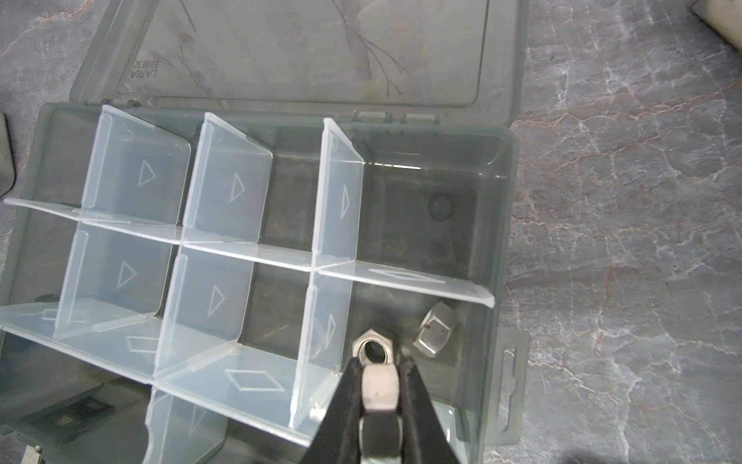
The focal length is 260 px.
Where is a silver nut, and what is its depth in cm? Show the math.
Pixel: (372, 345)
Endpoints: (352, 348), (392, 345)
Apparent size = sqrt((392 - 352)^2 + (348 - 345)^2) = 40 px
True size ≈ 2.2 cm
Distance = focal length * true size / apparent size = 260 * 2.2 / 40 = 14.3 cm
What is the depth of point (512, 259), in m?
0.147
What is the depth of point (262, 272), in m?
0.178
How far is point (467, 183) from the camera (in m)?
0.154
